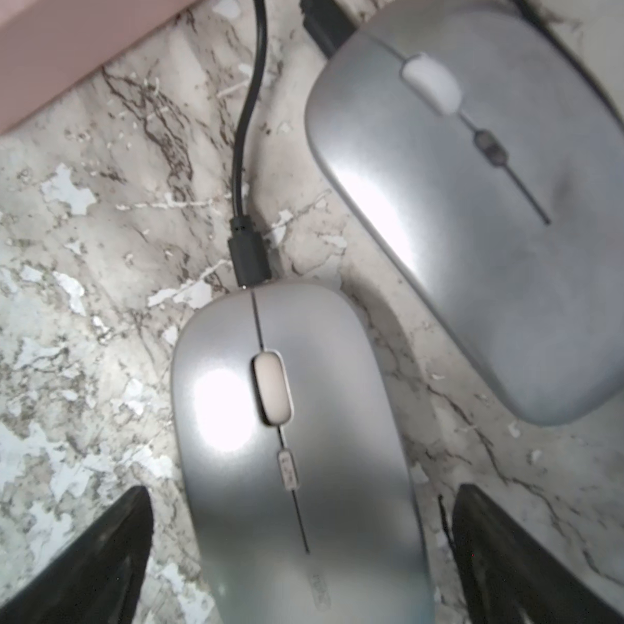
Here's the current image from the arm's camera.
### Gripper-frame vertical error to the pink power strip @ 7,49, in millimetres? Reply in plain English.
The up/down move of the end effector in its own frame that lines it up with the pink power strip @ 7,49 is 102 millimetres up.

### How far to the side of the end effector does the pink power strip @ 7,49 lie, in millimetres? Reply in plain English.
Compared with the fingertips, the pink power strip @ 7,49 sits off to the side by 68 millimetres to the left.

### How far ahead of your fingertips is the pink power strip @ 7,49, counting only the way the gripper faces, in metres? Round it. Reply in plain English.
Depth-wise, along the approach, the pink power strip @ 7,49 lies in front of the fingers by 0.04 metres.

